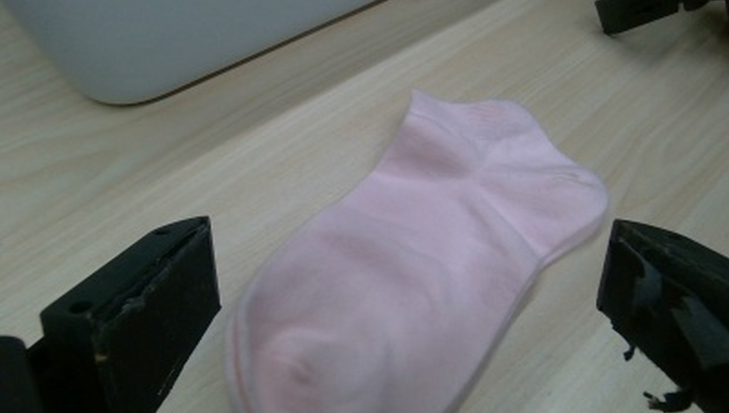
What's the distance from my viewpoint to the sock at (411, 273)?
15.9 cm
More than 35 cm between the camera and the spot at pixel (62, 255)? True or false?
False
Of the two, the spot at pixel (244, 59) and the spot at pixel (39, 297), which one is farther back?
The spot at pixel (244, 59)
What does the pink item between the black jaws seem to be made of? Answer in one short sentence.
It seems to be made of soft, stretchy fabric.
Say which is more distant from the camera: the spot at pixel (33, 332) or the spot at pixel (673, 141).
The spot at pixel (673, 141)
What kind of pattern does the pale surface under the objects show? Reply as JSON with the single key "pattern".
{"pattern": "wood grain"}
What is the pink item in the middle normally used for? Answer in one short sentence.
It is worn on a foot to keep it warm and comfortable.
